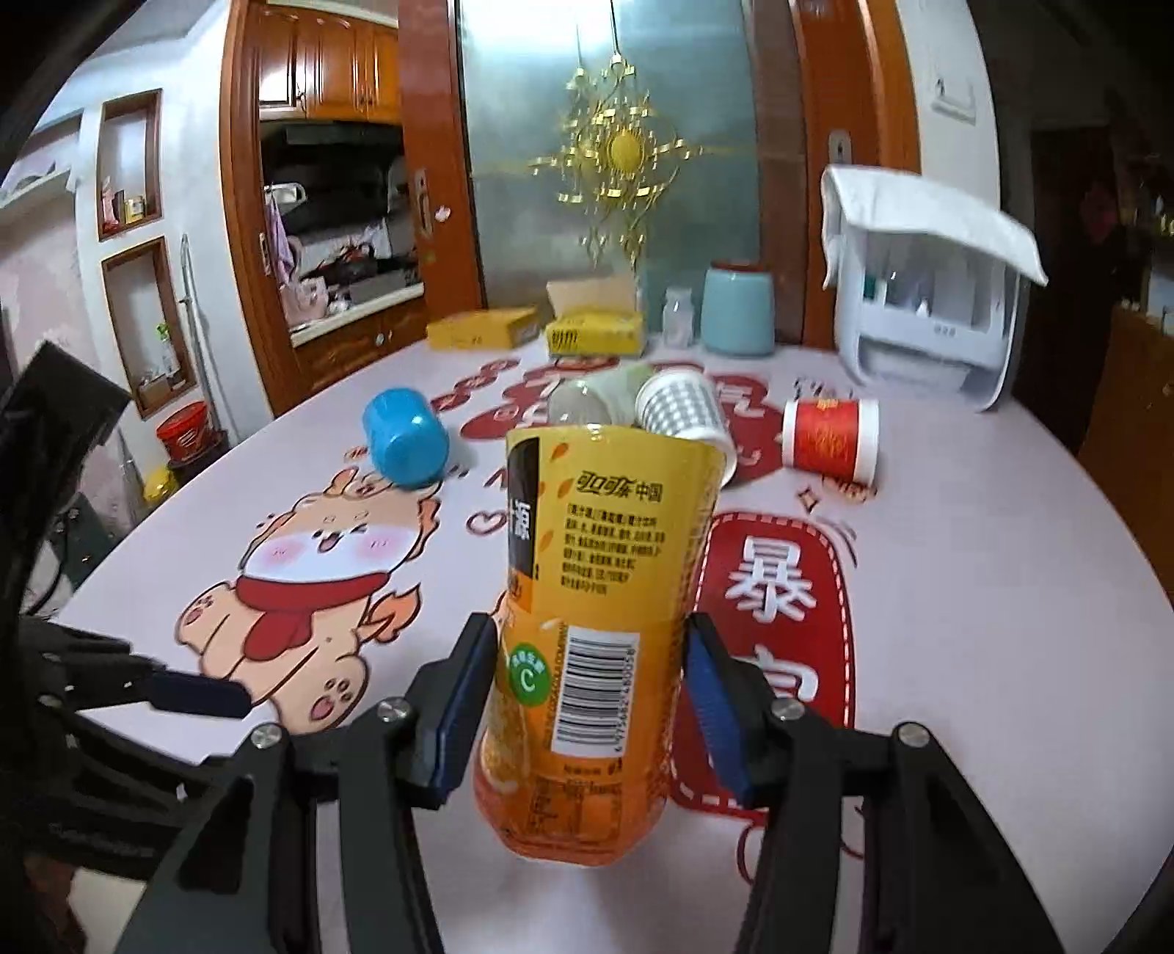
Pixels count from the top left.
**Question:** After rotating the image a quarter turn to the left, would the blue plastic cup seen at (405, 435) sit below or above the teal canister seen at (739, 289)? Return JSON.
**Answer:** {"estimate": "below"}

**Question:** If the white appliance seen at (927, 266) were dragged vertically to the bottom of the photo, would the bottom-left quarter contain it? Return JSON.
**Answer:** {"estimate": "no"}

**Question:** Which side of the blue plastic cup seen at (405, 435), left or right as the camera sees it, would you poke so that it slides closer to the orange juice can seen at (609, 508)? Return JSON.
**Answer:** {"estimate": "left"}

**Question:** To crop the red paper cup seen at (833, 439) out of the photo while keeping the teal canister seen at (739, 289), which edge should you trim from: top or bottom? Return JSON.
**Answer:** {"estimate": "bottom"}

**Question:** With pixel x increasing to the right, is the red paper cup seen at (833, 439)'s x-coordinate minus the image centre's x positive or negative? Return JSON.
**Answer:** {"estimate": "positive"}

**Question:** If the wrist camera were aimed at the white appliance seen at (927, 266), which way should it pan to aim at the orange juice can seen at (609, 508), left or right? Return JSON.
**Answer:** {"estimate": "left"}

